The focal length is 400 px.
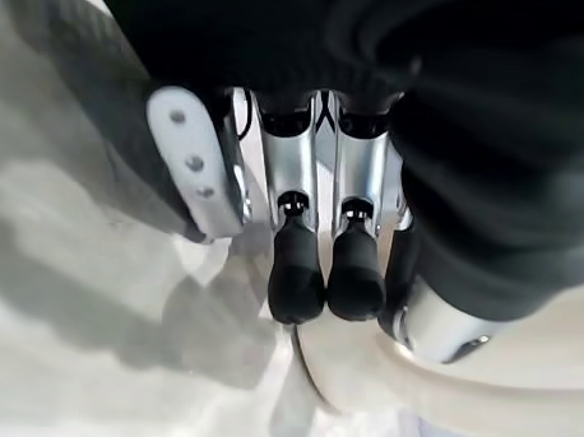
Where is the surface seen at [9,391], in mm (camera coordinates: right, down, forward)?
(-47, 29, 69)

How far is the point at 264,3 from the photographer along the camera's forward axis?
0.07 metres

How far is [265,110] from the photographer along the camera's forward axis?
4.68 inches

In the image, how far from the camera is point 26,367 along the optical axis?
0.239 ft

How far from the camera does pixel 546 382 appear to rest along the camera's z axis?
11.0cm

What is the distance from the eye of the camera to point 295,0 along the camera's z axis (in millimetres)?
64

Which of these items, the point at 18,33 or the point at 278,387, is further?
the point at 278,387

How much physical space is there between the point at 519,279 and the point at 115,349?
8.3 centimetres

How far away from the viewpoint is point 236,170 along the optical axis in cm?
10.6

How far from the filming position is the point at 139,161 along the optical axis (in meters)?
0.11

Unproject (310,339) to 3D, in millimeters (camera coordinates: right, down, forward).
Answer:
(7, 50, 160)

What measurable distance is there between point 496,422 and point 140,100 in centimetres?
14.2

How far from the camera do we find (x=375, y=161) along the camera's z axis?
0.13 m

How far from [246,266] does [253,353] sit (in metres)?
0.03

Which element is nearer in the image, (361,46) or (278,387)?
(361,46)

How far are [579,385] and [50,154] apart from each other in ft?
0.49
